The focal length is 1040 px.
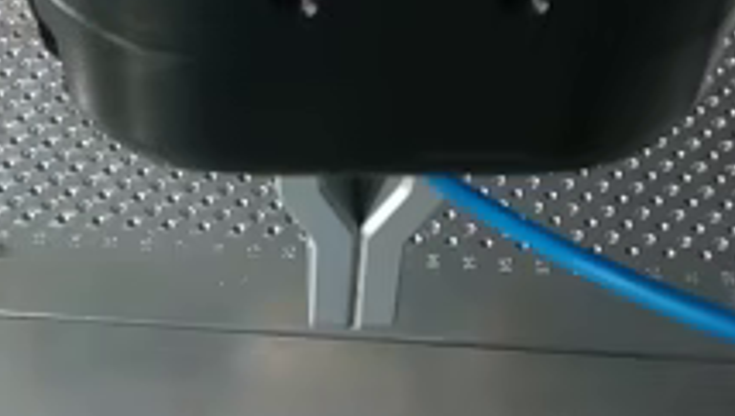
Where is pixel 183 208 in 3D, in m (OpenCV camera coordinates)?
(-0.105, 0.000, 0.592)

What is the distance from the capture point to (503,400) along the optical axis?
1.713ft

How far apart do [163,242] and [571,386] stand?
23.0 cm

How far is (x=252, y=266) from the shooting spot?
0.566 metres

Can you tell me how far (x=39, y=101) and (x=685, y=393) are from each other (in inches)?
16.18

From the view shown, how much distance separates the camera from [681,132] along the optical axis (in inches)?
26.35

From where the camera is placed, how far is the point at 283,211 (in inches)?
23.47

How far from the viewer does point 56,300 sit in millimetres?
539

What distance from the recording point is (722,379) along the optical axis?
0.543m

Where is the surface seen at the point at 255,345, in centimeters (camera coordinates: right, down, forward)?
(-5.7, 7.1, 53.1)

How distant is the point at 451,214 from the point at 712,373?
16.1 centimetres

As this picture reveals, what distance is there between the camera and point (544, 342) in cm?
55.0

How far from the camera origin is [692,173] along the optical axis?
2.111 feet

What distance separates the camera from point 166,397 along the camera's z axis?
1.659 ft

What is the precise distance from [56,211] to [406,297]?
204 mm

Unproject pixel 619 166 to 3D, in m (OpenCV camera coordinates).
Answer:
(0.151, -0.024, 0.644)
